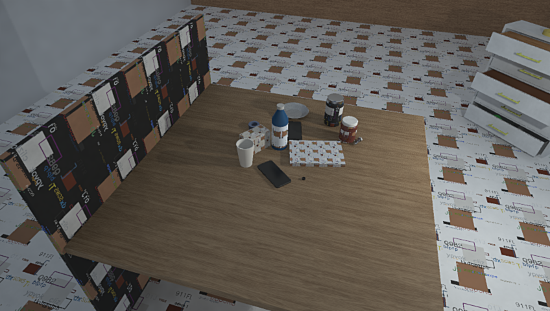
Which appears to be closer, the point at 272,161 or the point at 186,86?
the point at 272,161

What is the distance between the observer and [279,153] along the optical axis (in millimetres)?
1452

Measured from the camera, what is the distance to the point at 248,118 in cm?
165.5

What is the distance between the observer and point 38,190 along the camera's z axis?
94.7 cm

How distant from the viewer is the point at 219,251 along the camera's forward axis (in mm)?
1077

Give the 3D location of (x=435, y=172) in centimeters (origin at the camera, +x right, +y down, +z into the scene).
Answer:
(107.1, 11.5, 229.5)

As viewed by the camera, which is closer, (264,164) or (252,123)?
(264,164)

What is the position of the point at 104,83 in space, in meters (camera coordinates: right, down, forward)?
(-0.561, -0.238, 1.133)

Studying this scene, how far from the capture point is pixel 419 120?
166.9cm

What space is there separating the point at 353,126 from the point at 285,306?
805mm

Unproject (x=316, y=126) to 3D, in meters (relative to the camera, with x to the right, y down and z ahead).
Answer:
(0.193, -0.135, 1.611)

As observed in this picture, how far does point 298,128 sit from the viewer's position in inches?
62.29

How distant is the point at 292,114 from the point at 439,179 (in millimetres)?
1195

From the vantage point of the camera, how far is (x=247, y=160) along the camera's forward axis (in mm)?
1353

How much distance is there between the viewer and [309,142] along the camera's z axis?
148.6cm

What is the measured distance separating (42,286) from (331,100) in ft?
5.267

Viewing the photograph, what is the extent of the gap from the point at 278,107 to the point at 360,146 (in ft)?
1.373

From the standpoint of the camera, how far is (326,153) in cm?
143.4

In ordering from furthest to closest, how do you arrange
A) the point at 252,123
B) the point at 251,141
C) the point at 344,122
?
the point at 252,123, the point at 344,122, the point at 251,141

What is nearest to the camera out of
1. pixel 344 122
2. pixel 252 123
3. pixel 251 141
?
pixel 251 141

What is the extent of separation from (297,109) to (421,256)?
2.983 ft

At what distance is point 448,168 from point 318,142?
130.2cm
